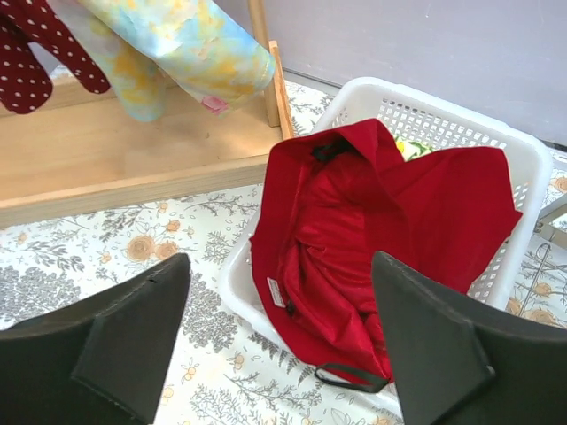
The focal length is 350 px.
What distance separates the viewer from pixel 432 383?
9.1cm

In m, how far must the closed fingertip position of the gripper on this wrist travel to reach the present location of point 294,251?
0.24

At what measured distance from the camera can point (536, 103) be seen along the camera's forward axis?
19.33 inches

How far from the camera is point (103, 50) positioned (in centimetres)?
25.7

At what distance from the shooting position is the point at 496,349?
63mm

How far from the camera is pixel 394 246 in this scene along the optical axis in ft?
1.17

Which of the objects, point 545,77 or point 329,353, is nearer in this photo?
point 329,353

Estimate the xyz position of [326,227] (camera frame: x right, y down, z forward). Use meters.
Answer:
(0.045, 0.011, 0.369)

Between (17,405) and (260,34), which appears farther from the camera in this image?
(260,34)

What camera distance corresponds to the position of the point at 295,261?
38.2 cm

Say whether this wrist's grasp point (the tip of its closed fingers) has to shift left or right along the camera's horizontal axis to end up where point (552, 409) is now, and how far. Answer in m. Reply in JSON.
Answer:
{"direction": "right", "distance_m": 0.044}

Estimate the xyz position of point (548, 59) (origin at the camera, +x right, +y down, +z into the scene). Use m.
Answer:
(0.335, -0.198, 0.435)

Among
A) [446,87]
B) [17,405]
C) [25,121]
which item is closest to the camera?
[17,405]

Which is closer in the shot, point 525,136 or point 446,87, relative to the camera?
point 525,136

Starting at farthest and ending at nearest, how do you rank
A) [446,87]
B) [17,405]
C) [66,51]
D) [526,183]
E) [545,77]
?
[446,87], [545,77], [526,183], [66,51], [17,405]

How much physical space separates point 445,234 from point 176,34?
1.007 ft

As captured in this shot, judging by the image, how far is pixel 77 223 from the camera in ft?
1.73

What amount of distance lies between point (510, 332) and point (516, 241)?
350mm

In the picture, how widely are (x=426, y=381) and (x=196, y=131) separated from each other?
0.54m

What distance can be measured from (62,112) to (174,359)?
19.00 inches

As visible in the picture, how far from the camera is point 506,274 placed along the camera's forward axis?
1.121 feet

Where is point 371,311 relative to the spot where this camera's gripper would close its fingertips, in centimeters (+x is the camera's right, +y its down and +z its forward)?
(8.2, 6.8, 17.0)

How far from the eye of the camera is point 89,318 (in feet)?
0.26

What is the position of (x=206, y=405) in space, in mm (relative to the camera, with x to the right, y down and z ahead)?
(-92, 227, 413)

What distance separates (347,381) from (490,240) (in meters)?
0.21

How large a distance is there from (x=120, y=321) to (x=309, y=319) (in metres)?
0.27

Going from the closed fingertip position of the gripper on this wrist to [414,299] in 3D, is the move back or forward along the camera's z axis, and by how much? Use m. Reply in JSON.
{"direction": "back", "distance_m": 0.046}
